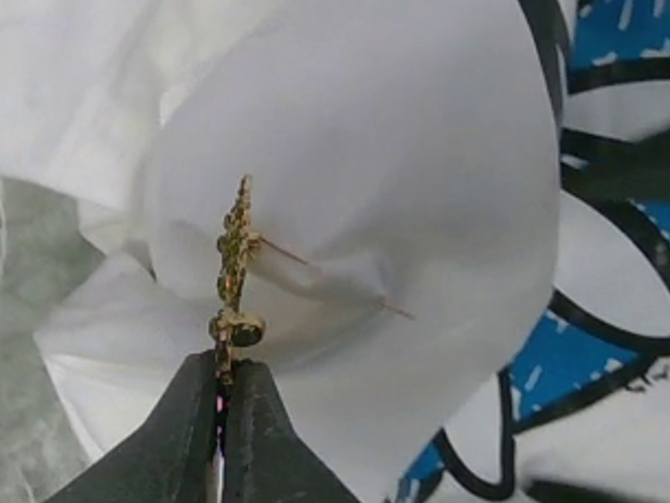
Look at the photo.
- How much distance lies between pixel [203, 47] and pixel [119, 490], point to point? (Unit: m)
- They're about 0.175 m apart.
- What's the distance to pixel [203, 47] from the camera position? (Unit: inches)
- Close to 9.4 in.
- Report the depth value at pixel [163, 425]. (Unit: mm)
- It's 106 mm away.
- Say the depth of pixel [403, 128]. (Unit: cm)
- The depth is 18.3 cm.
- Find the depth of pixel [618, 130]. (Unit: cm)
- Close to 27.1 cm.
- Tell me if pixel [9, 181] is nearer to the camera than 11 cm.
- No
